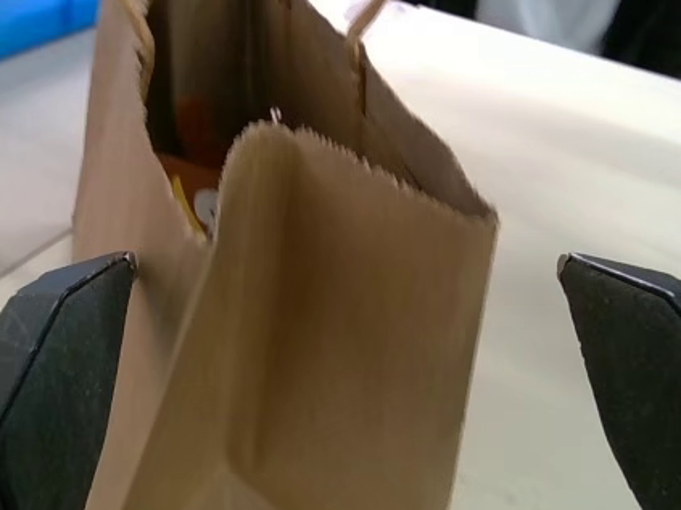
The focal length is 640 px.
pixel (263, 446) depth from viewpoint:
14.2 centimeters
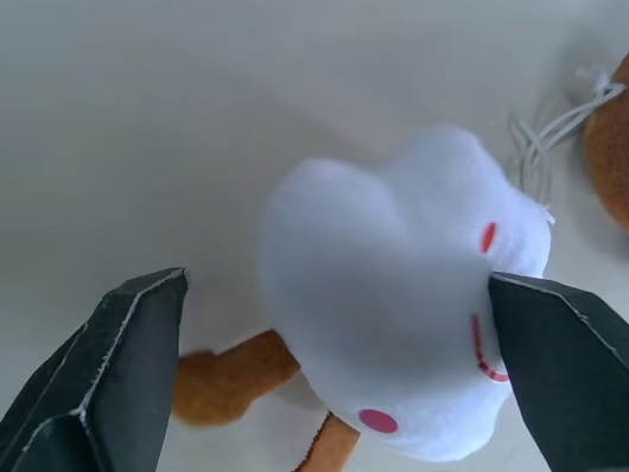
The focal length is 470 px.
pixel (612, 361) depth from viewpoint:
6.6 centimeters
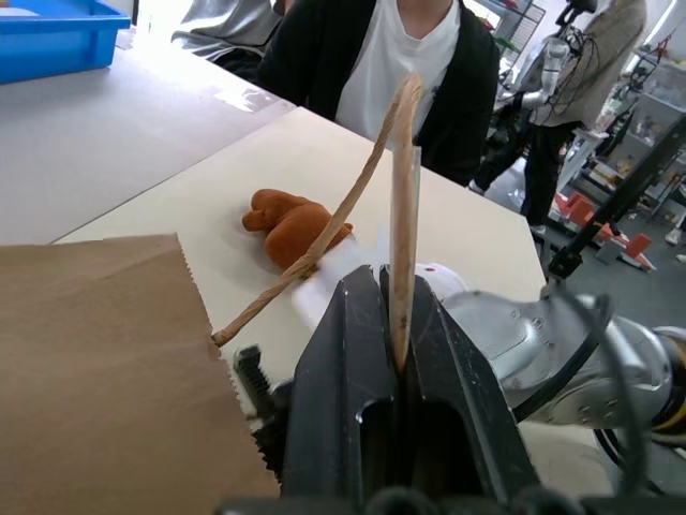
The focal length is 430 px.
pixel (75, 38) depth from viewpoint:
44.7 centimeters
